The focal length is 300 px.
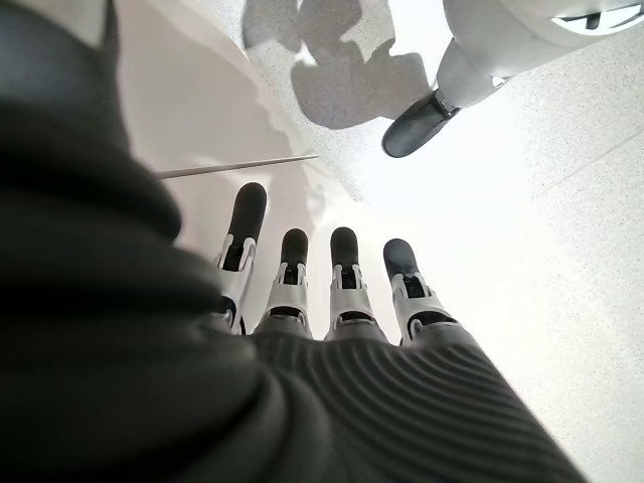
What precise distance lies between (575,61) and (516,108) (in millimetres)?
94

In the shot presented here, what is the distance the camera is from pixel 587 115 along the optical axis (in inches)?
17.51

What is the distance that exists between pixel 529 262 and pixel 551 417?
33.7 centimetres

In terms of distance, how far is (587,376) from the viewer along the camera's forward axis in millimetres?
567

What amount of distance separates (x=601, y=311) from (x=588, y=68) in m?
0.412

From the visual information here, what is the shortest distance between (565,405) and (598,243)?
33.4 centimetres

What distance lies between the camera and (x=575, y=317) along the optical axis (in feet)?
1.789

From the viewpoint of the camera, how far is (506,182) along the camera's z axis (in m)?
0.507

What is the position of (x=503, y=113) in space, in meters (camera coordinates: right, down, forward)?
(0.336, -0.210, 0.480)

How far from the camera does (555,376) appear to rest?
57.8 centimetres

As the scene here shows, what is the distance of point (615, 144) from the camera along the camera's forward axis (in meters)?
0.443

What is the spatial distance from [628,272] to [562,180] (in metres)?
0.204

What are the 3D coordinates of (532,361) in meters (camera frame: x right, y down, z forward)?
(0.466, 0.231, 0.583)

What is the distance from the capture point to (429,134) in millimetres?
498

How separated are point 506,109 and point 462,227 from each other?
0.201 meters

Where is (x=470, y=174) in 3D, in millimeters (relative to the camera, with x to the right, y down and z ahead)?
(303, -120, 517)

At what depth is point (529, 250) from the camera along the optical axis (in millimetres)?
533

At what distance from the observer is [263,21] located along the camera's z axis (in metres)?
0.530
